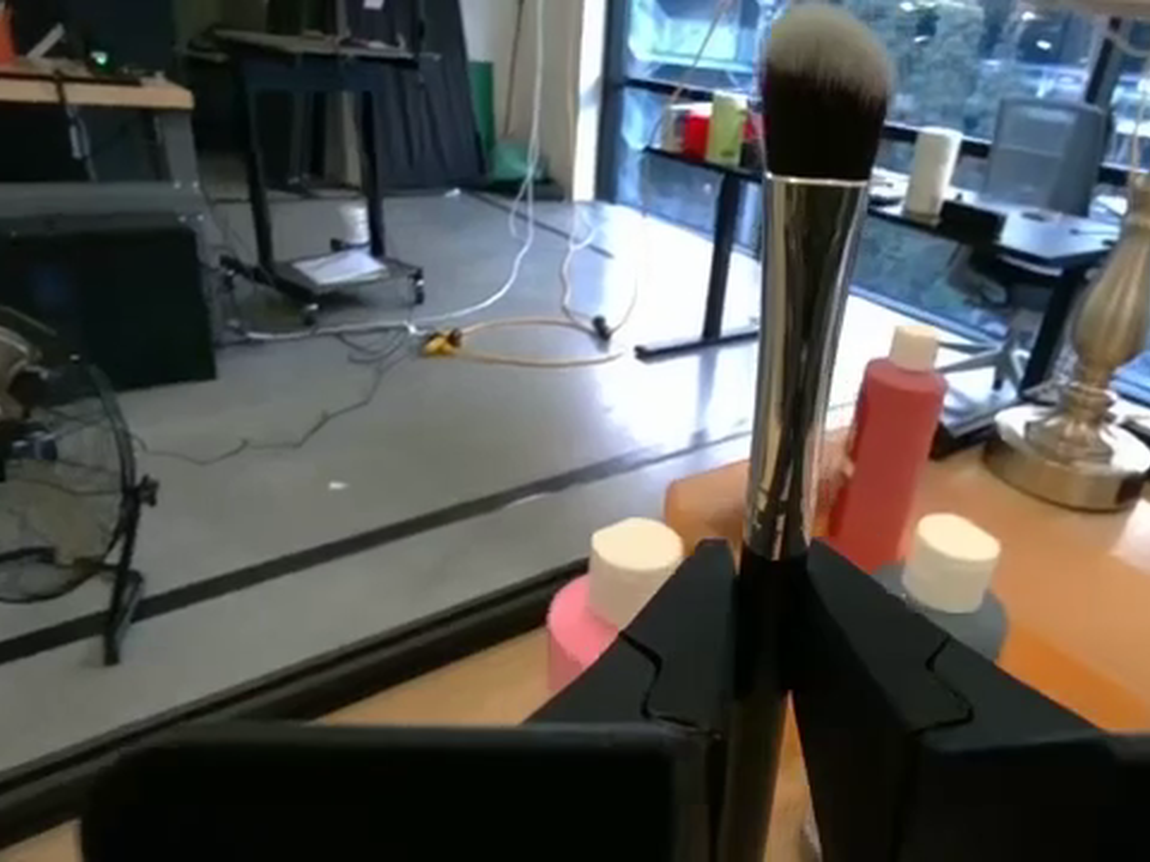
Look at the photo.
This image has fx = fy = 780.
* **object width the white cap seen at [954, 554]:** 2.6cm
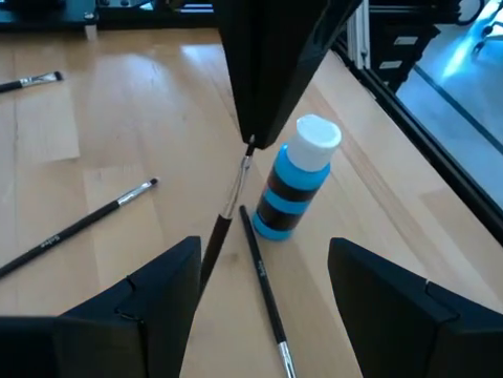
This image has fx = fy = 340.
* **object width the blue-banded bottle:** 3.1cm
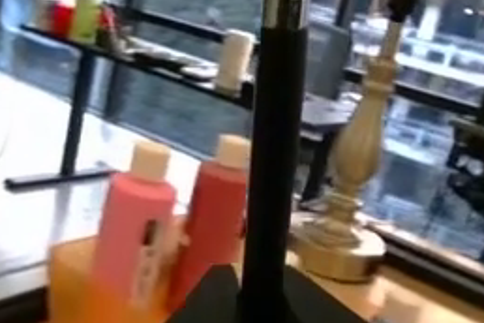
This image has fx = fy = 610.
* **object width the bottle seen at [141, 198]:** 4.5cm
